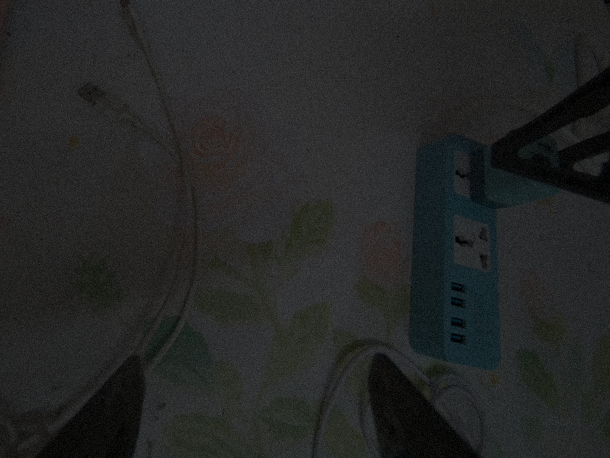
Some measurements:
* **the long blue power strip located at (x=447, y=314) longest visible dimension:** 0.159 m.
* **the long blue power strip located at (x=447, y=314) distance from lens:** 0.215 m.
